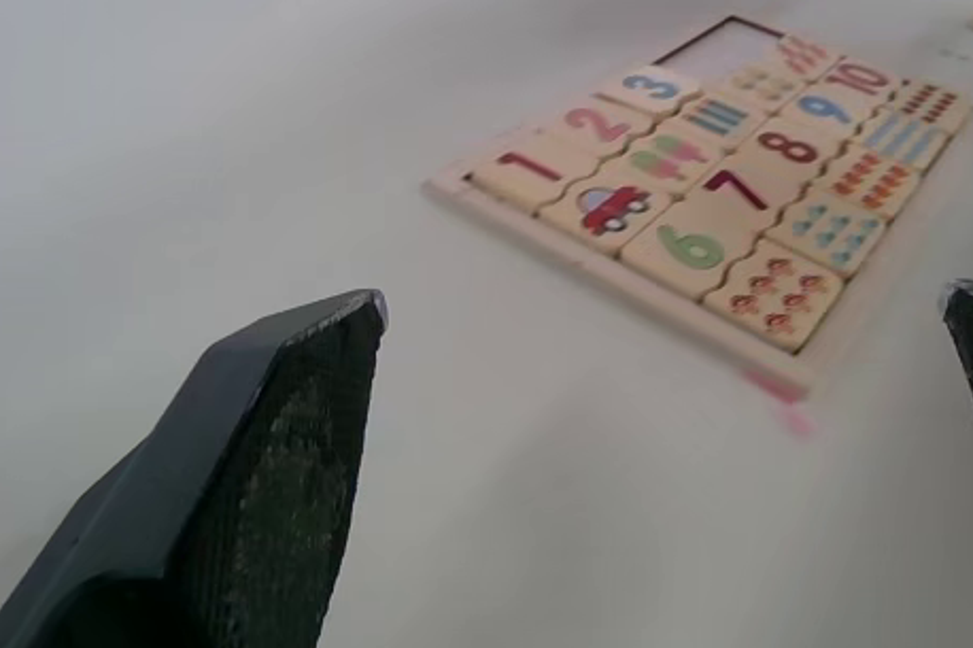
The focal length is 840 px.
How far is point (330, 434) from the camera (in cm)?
8.3
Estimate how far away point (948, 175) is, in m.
0.299
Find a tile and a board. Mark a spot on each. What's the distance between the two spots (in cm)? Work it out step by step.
Tile: at (827, 228), depth ≈ 25.9 cm
Board: at (750, 200), depth ≈ 26.5 cm
Difference across the image ≈ 2.4 cm
Depth difference = 26.5 - 25.9 = 0.6 cm
Total distance = √(difference across the image² + depth difference²) = √(2.4² + 0.6²) = 2.5 cm
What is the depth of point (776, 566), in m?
0.168
